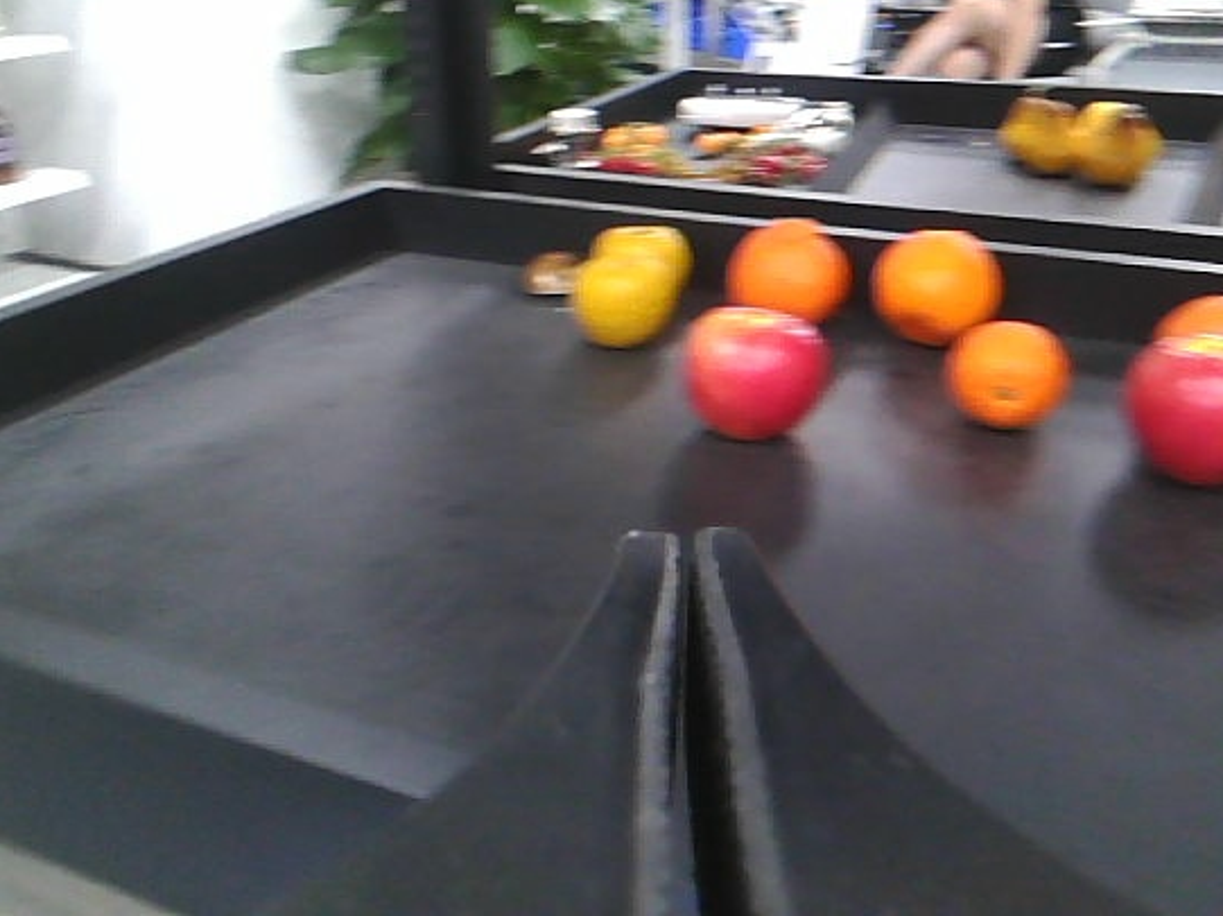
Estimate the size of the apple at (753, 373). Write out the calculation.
Real size ≈ 9.6 cm
Edges: (686, 373), (828, 373)
Apparent size = 828 - 686 = 142 px
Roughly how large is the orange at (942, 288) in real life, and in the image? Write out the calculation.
Real size ≈ 10.3 cm
Edges: (873, 288), (1002, 288)
Apparent size = 1002 - 873 = 129 px
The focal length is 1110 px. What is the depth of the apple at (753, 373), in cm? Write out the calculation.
Distance = focal length · real size / apparent size = 1110 · 9.6 / 142 = 75.0 cm
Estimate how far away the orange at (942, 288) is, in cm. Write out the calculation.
Distance = focal length · real size / apparent size = 1110 · 10.3 / 129 = 88.6 cm
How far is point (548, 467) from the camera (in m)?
0.736
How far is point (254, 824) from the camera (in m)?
0.427
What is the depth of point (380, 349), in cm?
92.8
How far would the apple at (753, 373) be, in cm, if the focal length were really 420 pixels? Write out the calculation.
Distance = focal length · real size / apparent size = 420 · 9.6 / 142 = 28.4 cm
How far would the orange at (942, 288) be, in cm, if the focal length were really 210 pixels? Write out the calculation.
Distance = focal length · real size / apparent size = 210 · 10.3 / 129 = 16.8 cm
